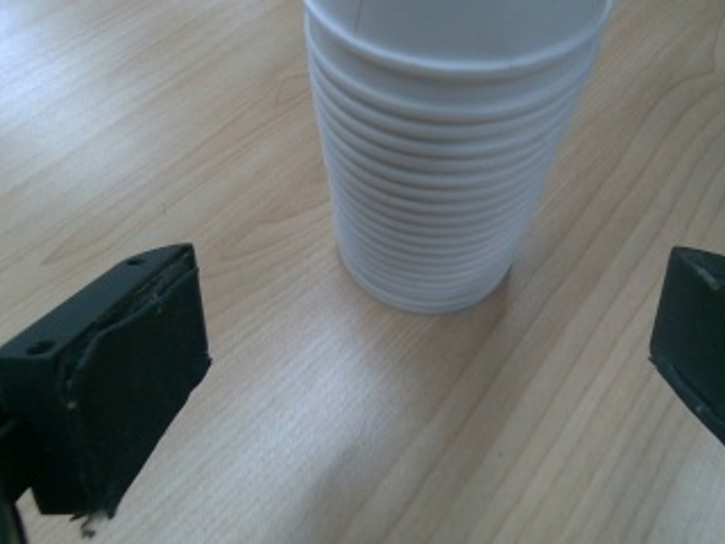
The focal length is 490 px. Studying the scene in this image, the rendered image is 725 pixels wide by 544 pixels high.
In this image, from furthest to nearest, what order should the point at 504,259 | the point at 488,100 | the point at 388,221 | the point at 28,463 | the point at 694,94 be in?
the point at 694,94
the point at 504,259
the point at 388,221
the point at 488,100
the point at 28,463

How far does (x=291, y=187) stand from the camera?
22.3 cm

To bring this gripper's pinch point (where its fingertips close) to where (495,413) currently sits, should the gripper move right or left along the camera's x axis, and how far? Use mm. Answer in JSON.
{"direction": "right", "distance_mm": 27}

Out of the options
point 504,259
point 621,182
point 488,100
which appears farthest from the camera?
point 621,182

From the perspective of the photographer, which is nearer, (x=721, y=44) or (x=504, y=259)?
(x=504, y=259)

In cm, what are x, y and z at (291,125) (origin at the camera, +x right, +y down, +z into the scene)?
(-3.4, -7.1, 24.2)

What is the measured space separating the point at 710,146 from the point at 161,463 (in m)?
0.269

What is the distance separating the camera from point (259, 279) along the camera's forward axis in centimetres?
19.9

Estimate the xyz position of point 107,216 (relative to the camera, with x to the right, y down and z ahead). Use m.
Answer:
(-0.109, -0.024, 0.220)

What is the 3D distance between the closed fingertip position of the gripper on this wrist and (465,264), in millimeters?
51

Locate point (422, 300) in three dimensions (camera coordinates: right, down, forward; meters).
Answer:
(0.022, 0.010, 0.179)

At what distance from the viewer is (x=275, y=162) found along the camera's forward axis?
0.231m

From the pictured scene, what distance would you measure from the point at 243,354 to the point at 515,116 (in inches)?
4.98

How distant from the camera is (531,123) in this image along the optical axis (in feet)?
0.365

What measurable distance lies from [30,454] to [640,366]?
178 mm

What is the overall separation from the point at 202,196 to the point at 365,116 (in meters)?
0.129

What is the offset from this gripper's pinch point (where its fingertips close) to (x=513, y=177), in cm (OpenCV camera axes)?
(2.2, -2.7, 1.7)

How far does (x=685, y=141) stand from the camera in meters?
0.225

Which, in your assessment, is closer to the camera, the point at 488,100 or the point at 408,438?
the point at 488,100

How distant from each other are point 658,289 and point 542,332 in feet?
0.172

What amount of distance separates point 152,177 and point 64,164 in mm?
44

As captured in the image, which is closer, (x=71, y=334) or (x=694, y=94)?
(x=71, y=334)

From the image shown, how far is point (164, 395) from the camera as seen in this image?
0.085 meters

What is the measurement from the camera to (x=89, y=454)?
6.8 cm

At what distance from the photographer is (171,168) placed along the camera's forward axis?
9.13 inches

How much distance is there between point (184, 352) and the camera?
9.1cm

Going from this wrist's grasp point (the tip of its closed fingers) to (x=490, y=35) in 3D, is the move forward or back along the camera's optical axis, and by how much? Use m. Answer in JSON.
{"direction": "back", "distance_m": 0.019}
